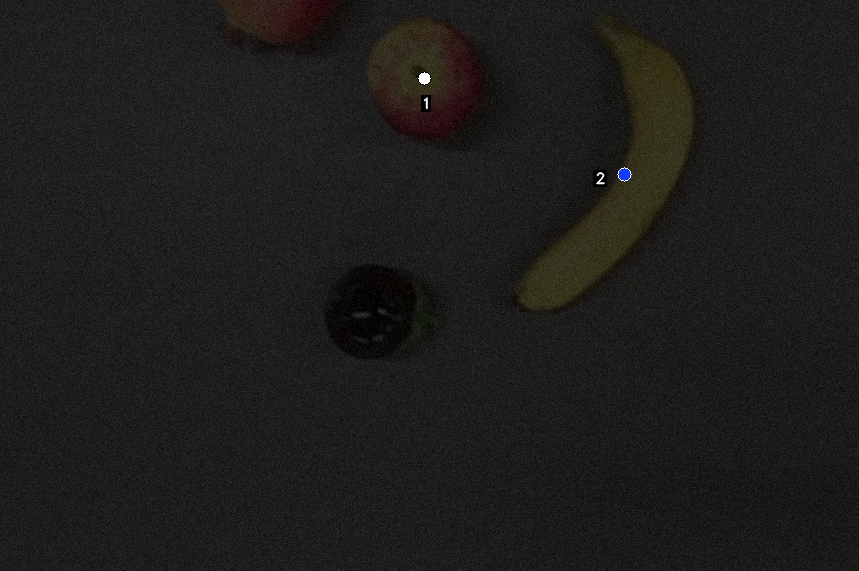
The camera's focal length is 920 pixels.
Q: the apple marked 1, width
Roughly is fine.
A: Around 7 centimeters.
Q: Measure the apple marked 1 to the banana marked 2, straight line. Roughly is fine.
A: Around 14 centimeters.
